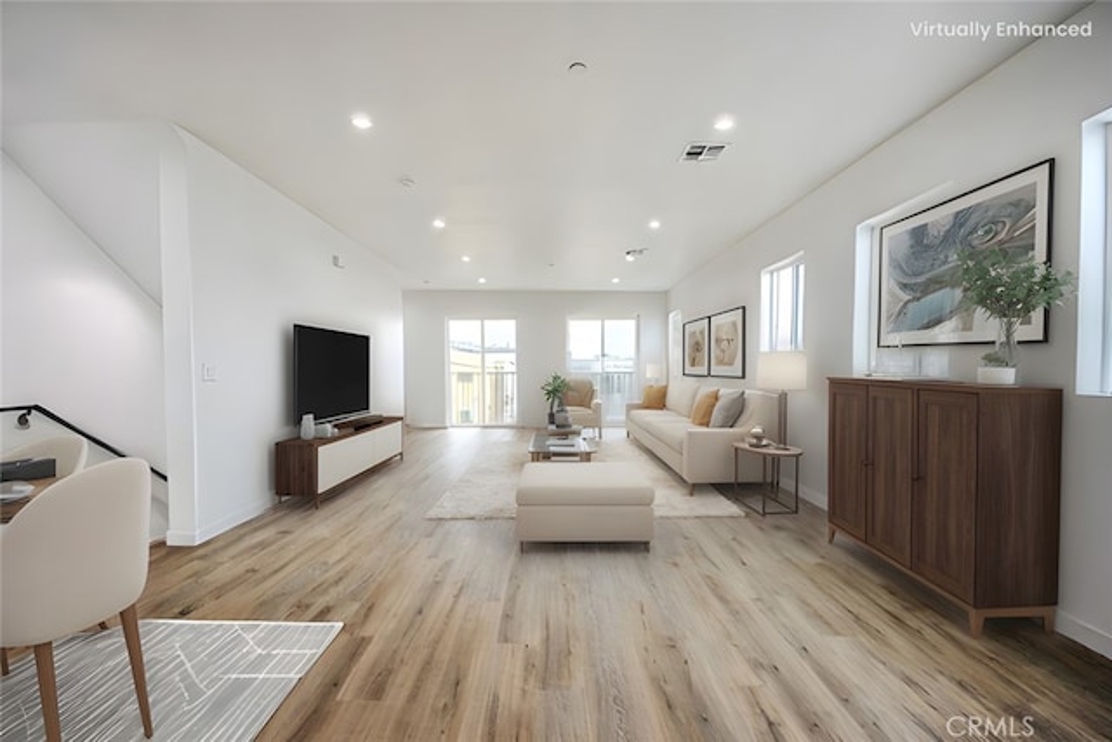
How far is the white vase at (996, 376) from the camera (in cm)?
196.5
